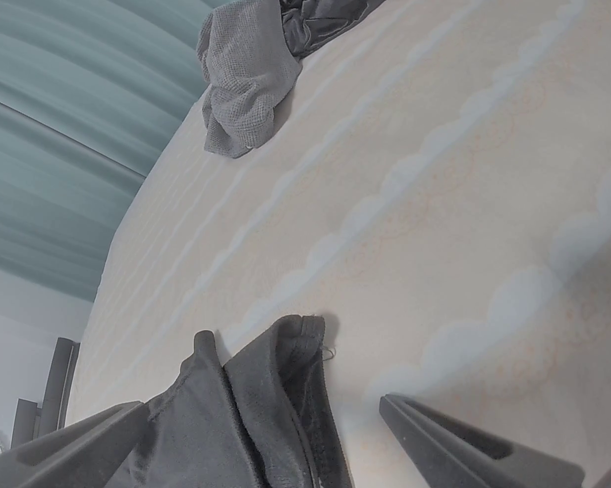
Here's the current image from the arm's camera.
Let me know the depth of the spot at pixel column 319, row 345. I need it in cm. around 11.4 cm
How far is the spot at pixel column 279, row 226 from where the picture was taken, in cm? around 18.1 cm
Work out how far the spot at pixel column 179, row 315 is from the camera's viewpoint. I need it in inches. around 8.9 in
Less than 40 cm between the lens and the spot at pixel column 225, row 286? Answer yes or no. yes
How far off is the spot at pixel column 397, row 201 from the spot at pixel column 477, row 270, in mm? around 52 mm
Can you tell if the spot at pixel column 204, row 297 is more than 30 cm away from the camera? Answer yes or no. no
